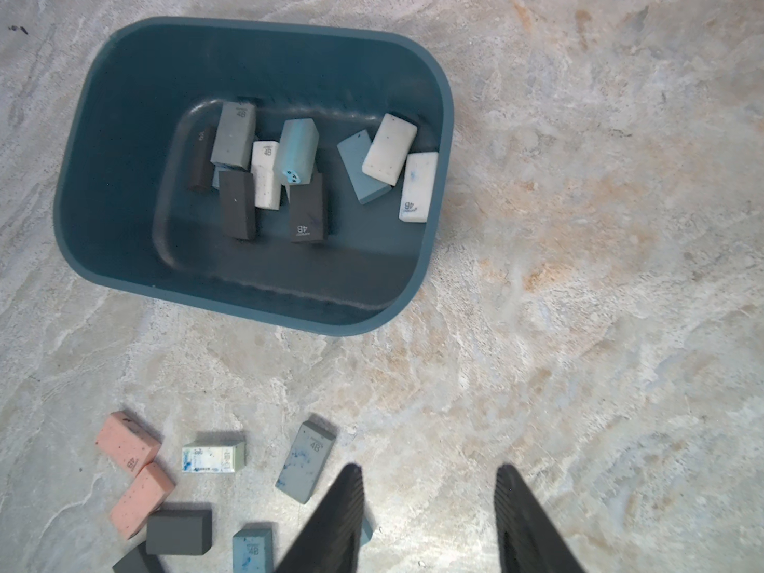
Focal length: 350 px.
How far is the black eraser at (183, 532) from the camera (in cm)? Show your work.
True size ≈ 4.7 cm
Edges: (146, 532), (211, 532)
Apparent size = 211 − 146 = 65 px
Distance = focal length × true size / apparent size = 350 × 4.7 / 65 = 25.3 cm
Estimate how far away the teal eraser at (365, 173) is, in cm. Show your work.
True size ≈ 4.7 cm
Edges: (349, 137), (376, 197)
Apparent size = √((376 − 349)² + (197 − 137)²) = 66 px
Distance = focal length × true size / apparent size = 350 × 4.7 / 66 = 24.9 cm
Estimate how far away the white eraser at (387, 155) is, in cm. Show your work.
True size ≈ 4.5 cm
Edges: (377, 179), (403, 120)
Apparent size = √((403 − 377)² + (179 − 120)²) = 64 px
Distance = focal length × true size / apparent size = 350 × 4.5 / 64 = 24.6 cm
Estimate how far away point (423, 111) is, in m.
0.24
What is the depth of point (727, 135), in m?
0.23
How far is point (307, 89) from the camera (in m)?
0.25
